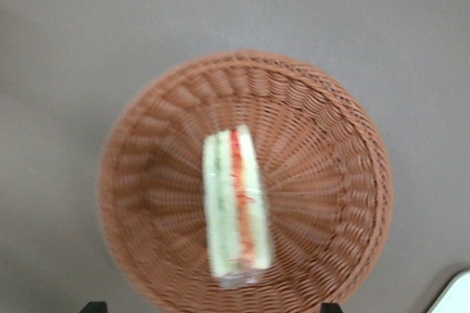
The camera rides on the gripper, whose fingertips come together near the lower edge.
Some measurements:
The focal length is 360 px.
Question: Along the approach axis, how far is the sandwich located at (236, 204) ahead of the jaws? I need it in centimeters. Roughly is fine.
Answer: 15 centimeters.

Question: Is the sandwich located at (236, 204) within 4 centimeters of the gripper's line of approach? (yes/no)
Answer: Yes.

